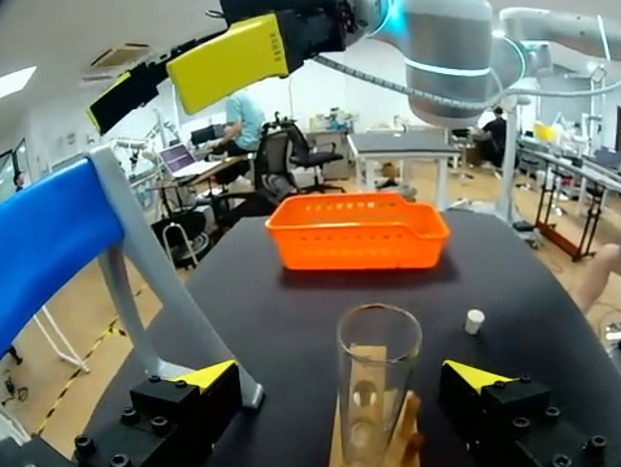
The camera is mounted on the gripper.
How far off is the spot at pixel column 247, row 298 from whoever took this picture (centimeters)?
It's roughly 41.8 cm from the lens.
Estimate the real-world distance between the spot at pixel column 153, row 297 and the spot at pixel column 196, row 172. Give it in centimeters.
Roughly 98.0 cm.
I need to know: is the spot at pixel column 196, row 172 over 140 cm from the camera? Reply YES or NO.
YES
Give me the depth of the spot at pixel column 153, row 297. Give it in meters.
It's roughly 1.832 m from the lens.
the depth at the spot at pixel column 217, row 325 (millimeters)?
It's roughly 366 mm from the lens.
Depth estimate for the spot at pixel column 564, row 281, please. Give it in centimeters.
Close to 131.1 cm.
